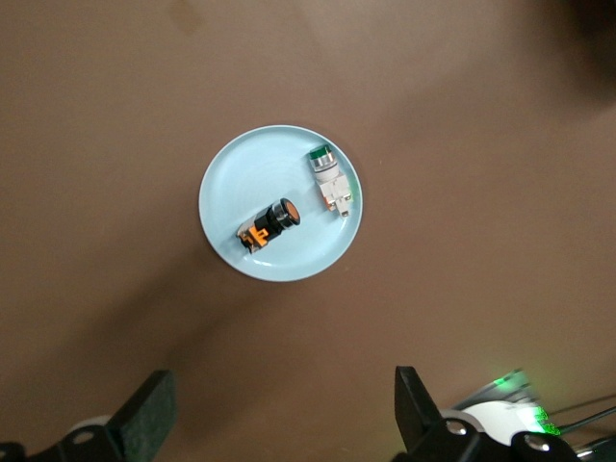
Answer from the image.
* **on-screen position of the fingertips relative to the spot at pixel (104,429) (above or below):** above
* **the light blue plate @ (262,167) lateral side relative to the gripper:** left
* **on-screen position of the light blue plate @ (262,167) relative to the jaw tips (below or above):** above
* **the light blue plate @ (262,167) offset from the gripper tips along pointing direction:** 10.5 in
